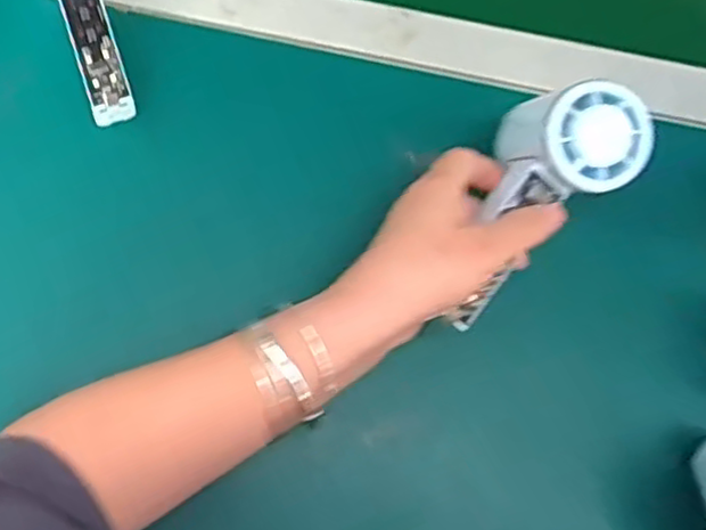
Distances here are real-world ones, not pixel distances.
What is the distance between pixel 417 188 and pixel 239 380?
147 millimetres

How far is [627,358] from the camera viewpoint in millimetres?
512

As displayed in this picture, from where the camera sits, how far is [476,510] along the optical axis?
0.454 meters

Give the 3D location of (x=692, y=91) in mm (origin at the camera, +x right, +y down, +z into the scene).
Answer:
(213, -115, 550)

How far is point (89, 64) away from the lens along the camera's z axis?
0.431 m

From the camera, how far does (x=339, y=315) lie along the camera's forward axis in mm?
374

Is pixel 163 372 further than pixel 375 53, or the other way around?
pixel 375 53

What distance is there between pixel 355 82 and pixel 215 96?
0.097 m

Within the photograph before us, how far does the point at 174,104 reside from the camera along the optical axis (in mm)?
511

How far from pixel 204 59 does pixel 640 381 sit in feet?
1.130

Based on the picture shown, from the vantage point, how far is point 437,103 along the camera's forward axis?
513 millimetres

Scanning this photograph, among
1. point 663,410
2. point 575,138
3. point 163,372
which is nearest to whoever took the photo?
point 163,372

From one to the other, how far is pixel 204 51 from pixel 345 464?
0.940 ft

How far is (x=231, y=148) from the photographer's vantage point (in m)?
0.527

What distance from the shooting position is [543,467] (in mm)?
468

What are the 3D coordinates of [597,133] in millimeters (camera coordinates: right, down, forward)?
(121, -69, 427)

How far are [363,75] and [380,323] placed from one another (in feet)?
0.669

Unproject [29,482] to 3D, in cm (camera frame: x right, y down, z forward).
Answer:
(-14.2, 9.6, 30.2)

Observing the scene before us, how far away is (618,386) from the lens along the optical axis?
0.502m

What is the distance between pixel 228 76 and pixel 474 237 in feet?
0.726

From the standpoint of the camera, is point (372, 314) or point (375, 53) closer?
point (372, 314)

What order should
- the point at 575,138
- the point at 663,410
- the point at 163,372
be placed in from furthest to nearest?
the point at 663,410 > the point at 575,138 > the point at 163,372

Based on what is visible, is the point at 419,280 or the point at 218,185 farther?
the point at 218,185
